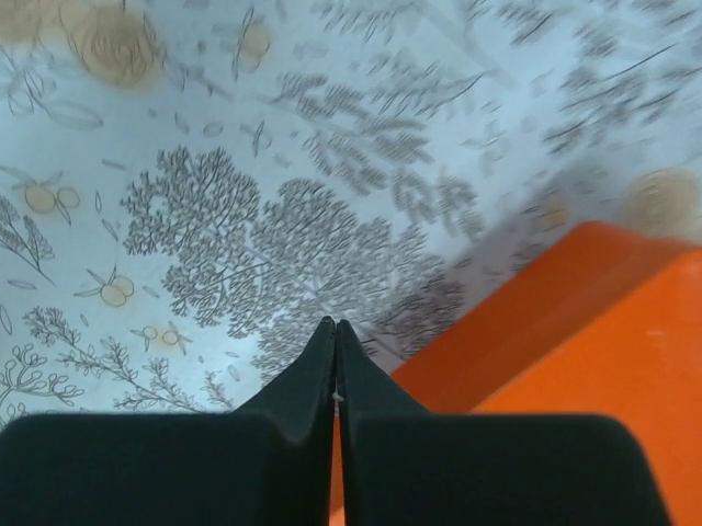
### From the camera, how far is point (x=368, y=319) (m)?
0.217 meters.

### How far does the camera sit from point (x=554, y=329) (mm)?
165 millimeters.

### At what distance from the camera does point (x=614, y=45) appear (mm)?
192 millimeters.

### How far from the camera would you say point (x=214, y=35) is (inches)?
6.9 inches.

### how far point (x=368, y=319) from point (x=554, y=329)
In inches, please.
3.2 inches.

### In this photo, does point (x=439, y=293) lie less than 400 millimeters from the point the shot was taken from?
Yes.

